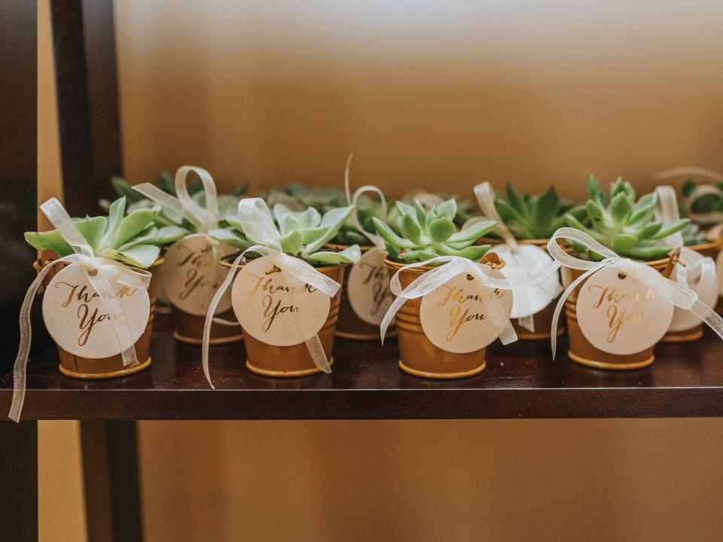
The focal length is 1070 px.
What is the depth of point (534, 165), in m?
0.651
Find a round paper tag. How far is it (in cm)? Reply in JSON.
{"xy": [90, 313], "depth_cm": 49.6}
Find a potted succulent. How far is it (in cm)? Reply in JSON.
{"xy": [626, 242], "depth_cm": 51.1}
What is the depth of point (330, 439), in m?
0.684
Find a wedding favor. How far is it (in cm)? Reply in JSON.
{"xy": [94, 293], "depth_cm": 49.4}
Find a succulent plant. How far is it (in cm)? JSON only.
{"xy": [115, 235], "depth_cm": 50.7}
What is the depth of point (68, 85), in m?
0.591
